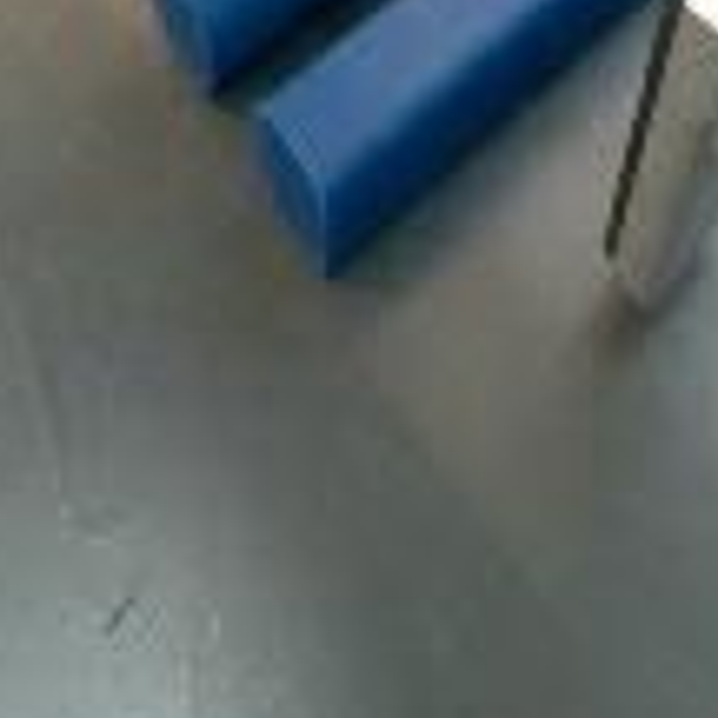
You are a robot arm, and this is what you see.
The spot at x=422, y=634 appears at a camera distance of 11.9 cm.
The range from the camera to the spot at x=89, y=242 is 13.4 cm.
The distance between the lens and the spot at x=701, y=63 is 11.1 cm.
The distance from the camera to the spot at x=242, y=355 comes out to 13.0 cm.
The camera sees the spot at x=202, y=448 at a depth of 12.6 cm.
By my estimate, the spot at x=701, y=329 is 13.4 cm from the camera.
